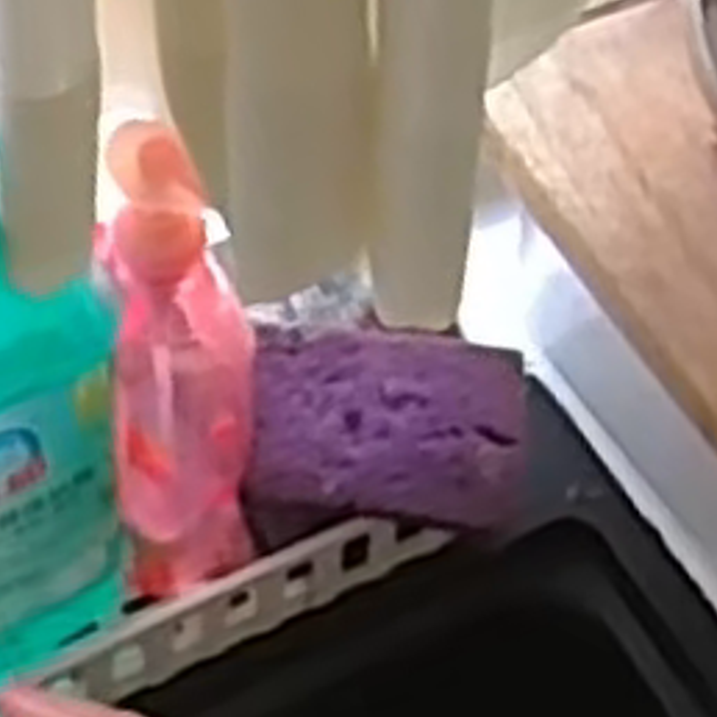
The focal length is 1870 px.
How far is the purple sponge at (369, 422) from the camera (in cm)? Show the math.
Opposite edges: (252, 434), (528, 434)
True size ≈ 10.0 cm
Size in the image = 528 - 252 = 276 px
Distance = focal length * true size / size in the image = 1870 * 10.0 / 276 = 67.8 cm
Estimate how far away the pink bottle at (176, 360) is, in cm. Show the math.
Opposite edges: (156, 121), (197, 588)
True size ≈ 16.3 cm
Size in the image = sqrt((197 - 156)^2 + (588 - 121)^2) = 469 px
Distance = focal length * true size / size in the image = 1870 * 16.3 / 469 = 65.0 cm
